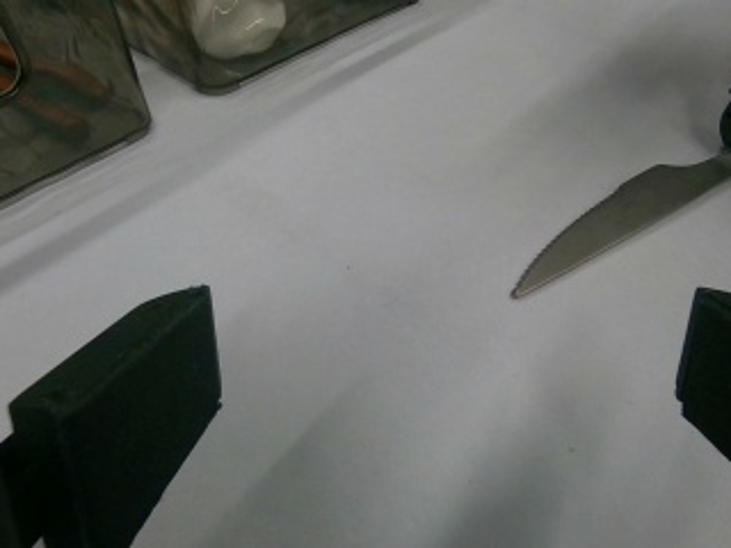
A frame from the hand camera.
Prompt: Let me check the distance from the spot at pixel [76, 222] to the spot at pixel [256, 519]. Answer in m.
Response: 0.111 m

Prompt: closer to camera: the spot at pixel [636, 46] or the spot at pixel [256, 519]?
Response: the spot at pixel [256, 519]

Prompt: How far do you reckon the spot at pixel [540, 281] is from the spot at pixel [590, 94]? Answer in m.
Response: 0.124 m

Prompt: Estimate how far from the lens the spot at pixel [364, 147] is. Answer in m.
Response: 0.195 m

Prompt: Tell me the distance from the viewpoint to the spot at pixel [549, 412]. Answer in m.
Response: 0.129 m

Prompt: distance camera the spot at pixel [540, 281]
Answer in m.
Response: 0.156 m

